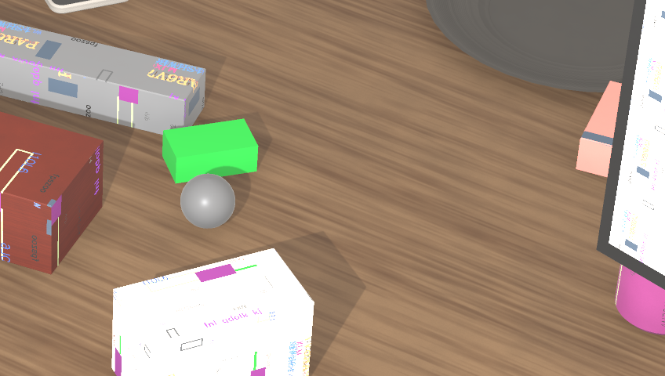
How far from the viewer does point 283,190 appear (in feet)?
6.792

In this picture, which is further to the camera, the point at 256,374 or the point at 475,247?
the point at 475,247

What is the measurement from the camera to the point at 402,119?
7.062ft

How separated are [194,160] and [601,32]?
391 mm

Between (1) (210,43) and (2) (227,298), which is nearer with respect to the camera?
(2) (227,298)

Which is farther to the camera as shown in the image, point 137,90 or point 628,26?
point 628,26

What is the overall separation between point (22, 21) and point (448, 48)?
0.341 metres

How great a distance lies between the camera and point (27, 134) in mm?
2002

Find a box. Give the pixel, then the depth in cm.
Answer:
(215, 321), 183.4 cm

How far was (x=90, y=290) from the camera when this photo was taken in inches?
77.30

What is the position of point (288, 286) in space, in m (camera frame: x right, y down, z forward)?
(-0.029, 0.066, 1.868)

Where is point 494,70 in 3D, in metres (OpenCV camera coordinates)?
(0.128, -0.094, 2.214)

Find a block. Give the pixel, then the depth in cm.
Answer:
(209, 150), 206.5 cm

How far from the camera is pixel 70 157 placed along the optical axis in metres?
1.983

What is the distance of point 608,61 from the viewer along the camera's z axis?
222.7 cm

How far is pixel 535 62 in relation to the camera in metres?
2.211

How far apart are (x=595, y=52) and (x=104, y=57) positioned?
15.70 inches

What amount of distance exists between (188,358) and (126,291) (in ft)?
0.206

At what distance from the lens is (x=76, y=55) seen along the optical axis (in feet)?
6.984
